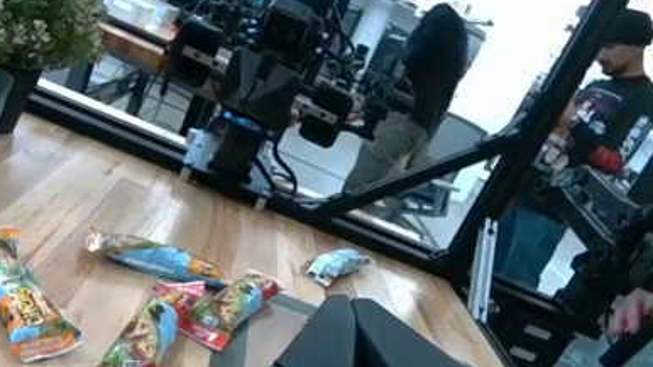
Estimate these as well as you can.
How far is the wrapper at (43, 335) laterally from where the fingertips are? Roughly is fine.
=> Left: 17 cm.
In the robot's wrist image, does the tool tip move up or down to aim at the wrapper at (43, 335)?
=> Down.
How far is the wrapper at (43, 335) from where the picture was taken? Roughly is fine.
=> 33 cm.
